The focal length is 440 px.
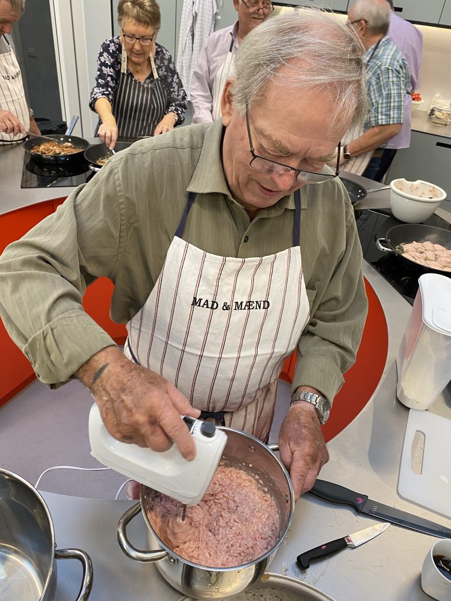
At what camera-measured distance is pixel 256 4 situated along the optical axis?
248 cm

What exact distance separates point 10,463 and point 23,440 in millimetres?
138

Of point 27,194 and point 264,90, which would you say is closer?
point 264,90

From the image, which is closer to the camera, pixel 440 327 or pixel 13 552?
pixel 13 552

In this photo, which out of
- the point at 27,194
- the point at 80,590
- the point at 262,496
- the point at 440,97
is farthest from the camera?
the point at 440,97

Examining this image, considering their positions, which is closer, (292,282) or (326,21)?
(326,21)

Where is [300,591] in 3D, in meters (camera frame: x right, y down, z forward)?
(0.13, 0.49, 0.75)

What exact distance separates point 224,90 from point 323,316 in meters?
0.61

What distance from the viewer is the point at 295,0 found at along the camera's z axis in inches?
164

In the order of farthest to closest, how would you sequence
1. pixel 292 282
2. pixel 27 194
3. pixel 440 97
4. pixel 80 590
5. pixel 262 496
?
pixel 440 97 → pixel 27 194 → pixel 292 282 → pixel 262 496 → pixel 80 590

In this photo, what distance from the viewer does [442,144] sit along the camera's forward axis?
4.02m

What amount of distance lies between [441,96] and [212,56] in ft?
9.80

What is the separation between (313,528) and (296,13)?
987mm

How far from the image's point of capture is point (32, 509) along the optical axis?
28.9 inches

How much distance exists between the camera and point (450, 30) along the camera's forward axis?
4340mm

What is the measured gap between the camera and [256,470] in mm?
901

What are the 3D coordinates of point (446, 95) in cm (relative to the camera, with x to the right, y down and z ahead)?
(230, -213, 462)

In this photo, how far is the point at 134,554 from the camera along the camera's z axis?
2.16ft

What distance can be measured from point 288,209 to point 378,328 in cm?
79

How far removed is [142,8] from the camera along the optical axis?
2.42 m

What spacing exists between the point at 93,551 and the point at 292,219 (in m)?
0.79

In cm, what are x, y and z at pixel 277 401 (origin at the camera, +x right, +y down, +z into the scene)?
(30, 58, 253)

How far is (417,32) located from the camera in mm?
3152
